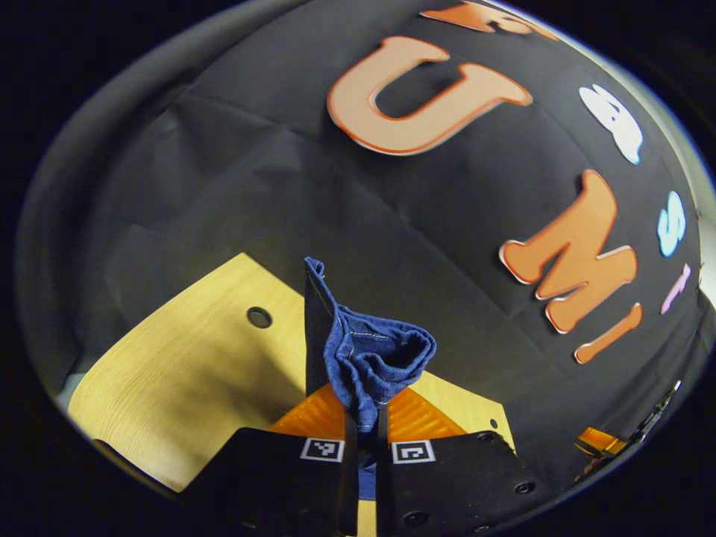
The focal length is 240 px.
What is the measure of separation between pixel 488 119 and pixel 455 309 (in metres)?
0.43

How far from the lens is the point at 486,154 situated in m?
0.30

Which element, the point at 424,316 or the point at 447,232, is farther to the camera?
the point at 424,316

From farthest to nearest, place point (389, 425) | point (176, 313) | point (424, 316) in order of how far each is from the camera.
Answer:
point (424, 316) → point (176, 313) → point (389, 425)

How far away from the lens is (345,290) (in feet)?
1.77

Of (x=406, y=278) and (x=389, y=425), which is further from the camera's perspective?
(x=406, y=278)

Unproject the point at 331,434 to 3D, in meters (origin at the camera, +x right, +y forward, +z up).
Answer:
(-0.011, 0.069, -0.072)

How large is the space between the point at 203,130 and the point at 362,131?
345 millimetres

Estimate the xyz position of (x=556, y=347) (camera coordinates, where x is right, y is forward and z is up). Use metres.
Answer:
(0.565, 0.463, -0.258)

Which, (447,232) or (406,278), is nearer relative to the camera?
(447,232)

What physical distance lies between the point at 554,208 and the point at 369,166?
13.52 inches

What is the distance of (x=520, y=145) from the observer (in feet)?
0.88

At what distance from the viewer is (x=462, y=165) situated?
0.32 metres

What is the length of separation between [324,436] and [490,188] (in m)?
0.41

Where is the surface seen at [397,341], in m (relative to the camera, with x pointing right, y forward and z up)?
(0.023, 0.130, -0.048)

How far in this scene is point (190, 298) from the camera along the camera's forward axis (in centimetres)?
36.5

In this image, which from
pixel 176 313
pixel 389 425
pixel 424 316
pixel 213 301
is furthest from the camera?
pixel 424 316

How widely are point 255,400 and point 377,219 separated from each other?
0.41 meters

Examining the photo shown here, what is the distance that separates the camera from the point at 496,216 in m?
0.35

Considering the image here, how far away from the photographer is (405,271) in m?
0.46

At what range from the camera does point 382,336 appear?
13.1 centimetres

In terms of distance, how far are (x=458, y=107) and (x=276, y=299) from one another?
0.57 meters

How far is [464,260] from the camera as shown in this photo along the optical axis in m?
0.41
